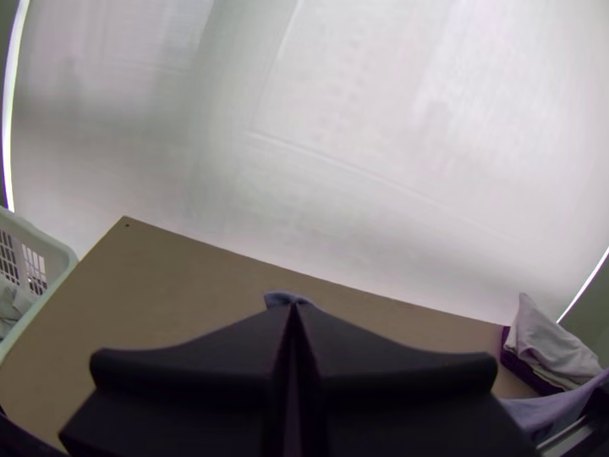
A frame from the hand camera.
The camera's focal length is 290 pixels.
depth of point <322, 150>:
485 mm
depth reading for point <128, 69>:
385 mm
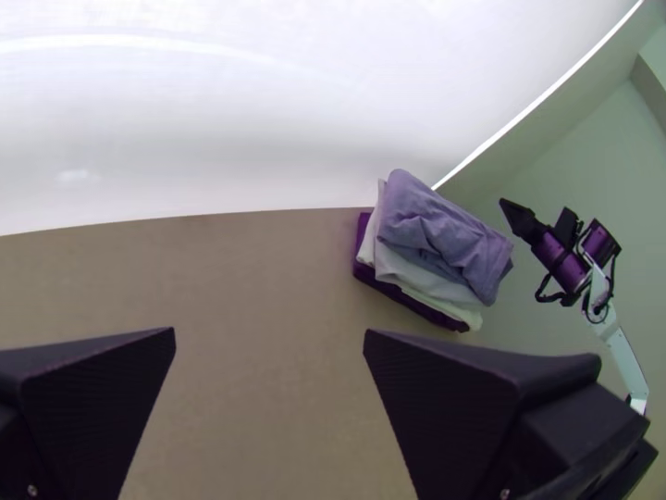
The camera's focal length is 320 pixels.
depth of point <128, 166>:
336 mm
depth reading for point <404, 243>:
516 mm
